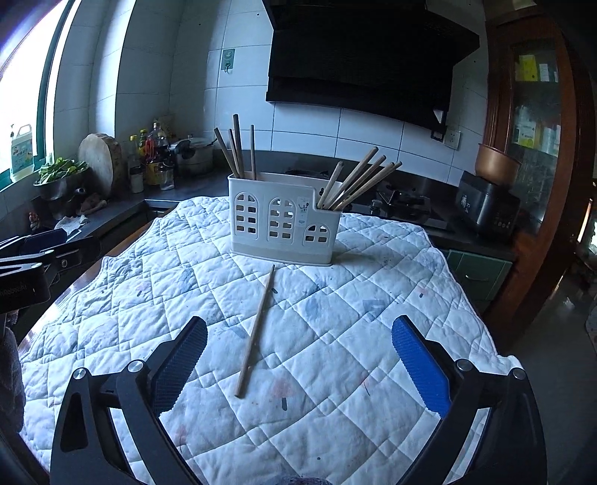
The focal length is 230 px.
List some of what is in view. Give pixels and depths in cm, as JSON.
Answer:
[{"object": "white slotted utensil holder", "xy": [284, 219], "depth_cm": 37.4}]

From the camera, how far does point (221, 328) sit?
0.882ft

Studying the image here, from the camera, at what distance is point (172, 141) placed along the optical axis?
3.288ft

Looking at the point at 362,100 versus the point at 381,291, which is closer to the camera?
the point at 381,291

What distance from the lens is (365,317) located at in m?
0.313

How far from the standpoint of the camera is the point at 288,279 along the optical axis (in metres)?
0.370

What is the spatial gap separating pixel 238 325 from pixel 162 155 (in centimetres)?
88.3

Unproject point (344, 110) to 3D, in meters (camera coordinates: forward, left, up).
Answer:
(0.952, -0.230, 0.706)

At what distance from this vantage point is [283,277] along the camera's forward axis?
0.375 meters

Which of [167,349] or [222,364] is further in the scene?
[222,364]

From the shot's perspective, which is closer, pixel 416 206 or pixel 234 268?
pixel 234 268

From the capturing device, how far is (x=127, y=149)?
76.2cm

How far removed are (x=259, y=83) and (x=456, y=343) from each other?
126.5cm

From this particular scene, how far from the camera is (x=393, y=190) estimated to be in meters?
0.859

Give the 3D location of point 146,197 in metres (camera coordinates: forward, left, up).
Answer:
(0.737, 0.589, 0.219)

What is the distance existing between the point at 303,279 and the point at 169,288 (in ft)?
0.717

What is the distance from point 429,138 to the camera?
94.8 cm

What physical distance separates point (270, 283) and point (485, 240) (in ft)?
2.965
